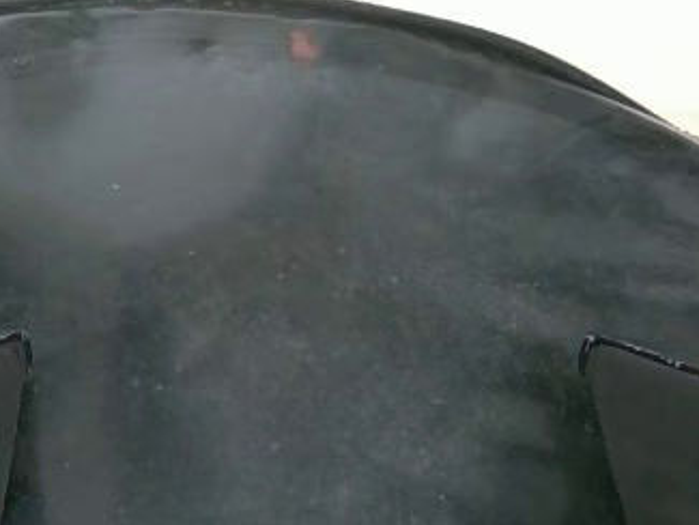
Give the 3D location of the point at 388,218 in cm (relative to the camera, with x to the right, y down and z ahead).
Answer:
(0.5, -0.6, 12.8)

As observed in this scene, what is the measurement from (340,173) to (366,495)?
0.054m

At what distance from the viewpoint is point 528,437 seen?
0.107 m

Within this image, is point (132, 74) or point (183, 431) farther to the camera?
point (132, 74)

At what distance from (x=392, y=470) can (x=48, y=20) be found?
0.328ft

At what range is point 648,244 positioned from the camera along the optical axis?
0.122 m

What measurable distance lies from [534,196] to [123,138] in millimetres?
64

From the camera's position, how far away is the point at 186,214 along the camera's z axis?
4.78 inches

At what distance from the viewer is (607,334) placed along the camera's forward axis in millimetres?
117

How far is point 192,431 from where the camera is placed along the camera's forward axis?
10.1cm

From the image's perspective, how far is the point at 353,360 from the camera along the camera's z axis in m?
0.111

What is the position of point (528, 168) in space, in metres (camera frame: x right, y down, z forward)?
(0.027, -0.014, 0.134)

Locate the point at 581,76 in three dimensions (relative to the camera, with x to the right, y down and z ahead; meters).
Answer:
(0.039, -0.031, 0.150)

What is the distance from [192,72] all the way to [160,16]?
0.015m

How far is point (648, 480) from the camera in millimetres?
93

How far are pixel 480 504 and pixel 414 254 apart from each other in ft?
0.126

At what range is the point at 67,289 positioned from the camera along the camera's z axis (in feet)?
0.355

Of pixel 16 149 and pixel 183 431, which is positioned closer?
pixel 183 431

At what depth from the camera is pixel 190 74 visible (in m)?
0.144

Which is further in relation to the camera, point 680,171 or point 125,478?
point 680,171

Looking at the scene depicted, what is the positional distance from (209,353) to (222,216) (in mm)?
25
